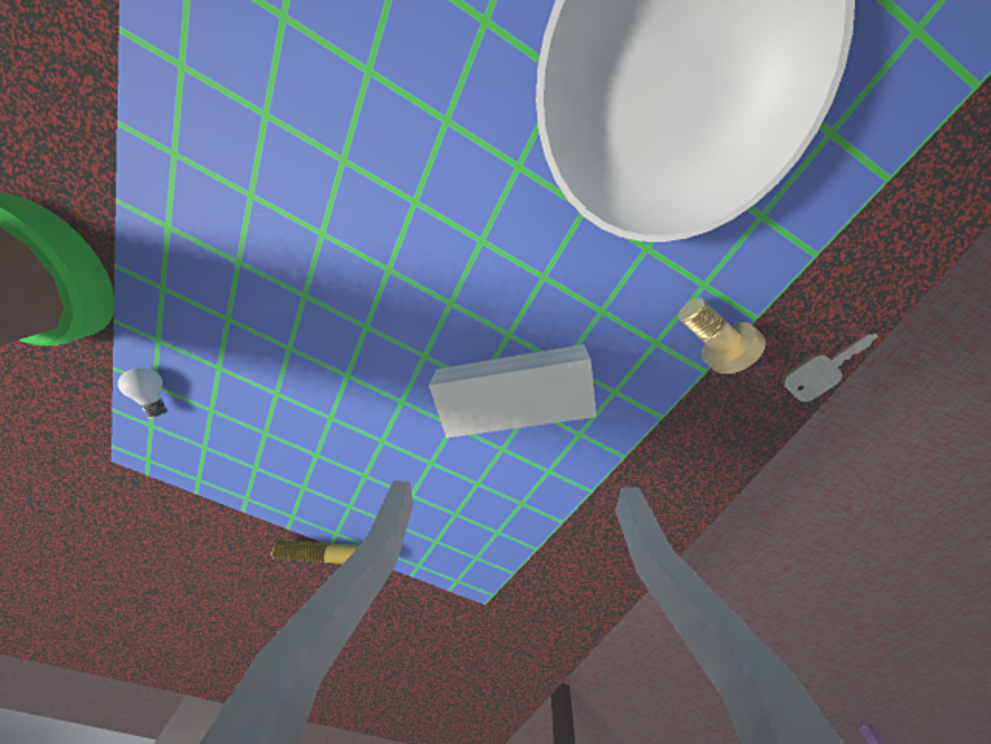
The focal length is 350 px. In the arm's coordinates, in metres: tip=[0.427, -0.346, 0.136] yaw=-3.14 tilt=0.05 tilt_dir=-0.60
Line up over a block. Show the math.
Block: pixel (514, 391)
Where the gripper would land: (516, 388)
Offset right in the image ≈ -0.001 m
Offset up in the image ≈ -0.002 m
Image right, in the arm's axes = (cos(yaw), sin(yaw)) = (cos(-3.14), sin(-3.14)) = (-1.000, -0.002)
Image up, in the arm's axes = (-sin(yaw), cos(yaw)) = (0.002, -1.000)
Move = offset right × image right + offset up × image up = -0.001 × (-1.000, -0.002) + (-0.002) × (0.002, -1.000) = (0.001, 0.002) m
Target = tip + move = (0.427, -0.346) + (0.001, 0.002) = (0.428, -0.344) m
Distance to move = √(0.001² + 0.002²) = 0.002 m
Lined up already (within 0.02 m)? 0.002 < 0.02, so yes
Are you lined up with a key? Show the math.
Key: pixel (821, 371)
Where the gripper would land: (516, 388)
Offset right in the image ≈ 0.194 m
Offset up in the image ≈ 0.011 m
Image right, in the arm's axes = (cos(yaw), sin(yaw)) = (cos(-3.14), sin(-3.14)) = (-1.000, -0.002)
Image up, in the arm's axes = (-sin(yaw), cos(yaw)) = (0.002, -1.000)
Move = offset right × image right + offset up × image up = 0.194 × (-1.000, -0.002) + 0.011 × (0.002, -1.000) = (-0.194, -0.011) m
Target = tip + move = (0.427, -0.346) + (-0.194, -0.011) = (0.233, -0.357) m
Distance to move = √((-0.194)² + (-0.011)²) = 0.194 m
Lined up (within 0.02 m)? 0.194 ≥ 0.02, so no
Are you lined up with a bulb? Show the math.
Bulb: pixel (144, 389)
Where the gripper would land: (516, 388)
Offset right in the image ≈ -0.255 m
Offset up in the image ≈ -0.019 m
Image right, in the arm's axes = (cos(yaw), sin(yaw)) = (cos(-3.14), sin(-3.14)) = (-1.000, -0.002)
Image up, in the arm's axes = (-sin(yaw), cos(yaw)) = (0.002, -1.000)
Move = offset right × image right + offset up × image up = -0.255 × (-1.000, -0.002) + (-0.019) × (0.002, -1.000) = (0.255, 0.020) m
Target = tip + move = (0.427, -0.346) + (0.255, 0.020) = (0.682, -0.326) m
Distance to move = √(0.255² + 0.020²) = 0.256 m
Lined up (within 0.02 m)? 0.256 ≥ 0.02, so no
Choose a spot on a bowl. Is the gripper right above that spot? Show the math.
Bowl: pixel (683, 104)
Where the gripper would land: (516, 388)
Offset right in the image ≈ 0.071 m
Offset up in the image ≈ 0.146 m
Image right, in the arm's axes = (cos(yaw), sin(yaw)) = (cos(-3.14), sin(-3.14)) = (-1.000, -0.002)
Image up, in the arm's axes = (-sin(yaw), cos(yaw)) = (0.002, -1.000)
Move = offset right × image right + offset up × image up = 0.071 × (-1.000, -0.002) + 0.146 × (0.002, -1.000) = (-0.071, -0.146) m
Target = tip + move = (0.427, -0.346) + (-0.071, -0.146) = (0.356, -0.492) m
Distance to move = √((-0.071)² + (-0.146)²) = 0.162 m
Lined up (within 0.02 m)? 0.162 ≥ 0.02, so no
